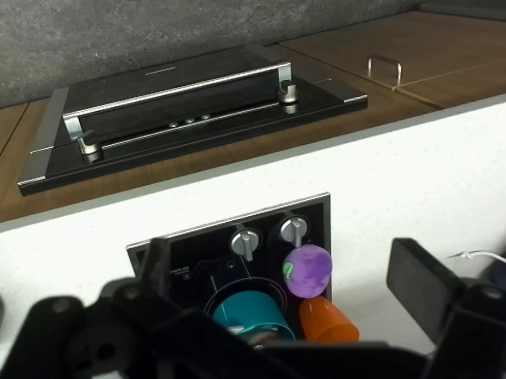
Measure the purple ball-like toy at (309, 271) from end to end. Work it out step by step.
Real size ≈ 6.7 cm
Edges: (283, 263), (329, 278)
Apparent size = √((329 - 283)² + (278 - 263)²) = 48 px
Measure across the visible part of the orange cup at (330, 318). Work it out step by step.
Real size ≈ 7.3 cm
Edges: (300, 320), (347, 318)
Apparent size = √((347 - 300)² + (320 - 318)²) = 47 px
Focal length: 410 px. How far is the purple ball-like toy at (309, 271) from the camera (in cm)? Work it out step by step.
Distance from the camera = focal length · real size / apparent size = 410 · 6.7 / 48 = 57.2 cm
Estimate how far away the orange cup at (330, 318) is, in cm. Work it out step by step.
Distance from the camera = focal length · real size / apparent size = 410 · 7.3 / 47 = 63.7 cm
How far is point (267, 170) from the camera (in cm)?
54.0
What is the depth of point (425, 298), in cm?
13.3
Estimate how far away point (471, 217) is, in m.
0.659
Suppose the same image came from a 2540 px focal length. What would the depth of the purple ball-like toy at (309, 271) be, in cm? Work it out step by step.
Distance from the camera = focal length · real size / apparent size = 2540 · 6.7 / 48 = 354.5 cm
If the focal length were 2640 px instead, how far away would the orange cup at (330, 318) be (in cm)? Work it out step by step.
Distance from the camera = focal length · real size / apparent size = 2640 · 7.3 / 47 = 410.0 cm
